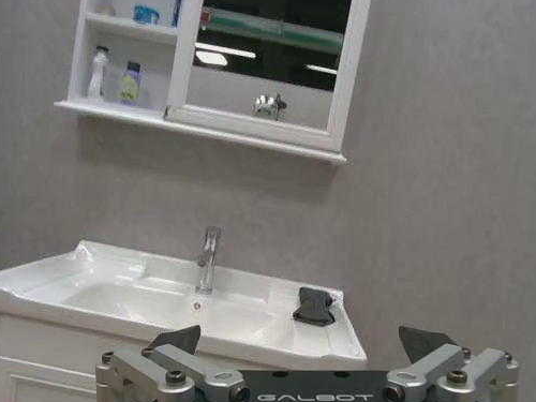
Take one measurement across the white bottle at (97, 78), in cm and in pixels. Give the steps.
Physical size ≈ 13.5 cm
Endpoints: (95, 99), (101, 46)
Apparent size = sqrt((101 - 95)^2 + (99 - 46)^2) = 53 px
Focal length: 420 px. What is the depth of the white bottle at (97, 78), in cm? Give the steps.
Depth = focal length * physical size / apparent size = 420 * 13.5 / 53 = 107.0 cm
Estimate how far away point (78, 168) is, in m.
1.138
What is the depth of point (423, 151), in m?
1.104
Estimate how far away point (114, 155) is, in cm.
113.1
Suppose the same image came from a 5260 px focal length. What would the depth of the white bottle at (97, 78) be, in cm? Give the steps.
Depth = focal length * physical size / apparent size = 5260 * 13.5 / 53 = 1339.8 cm
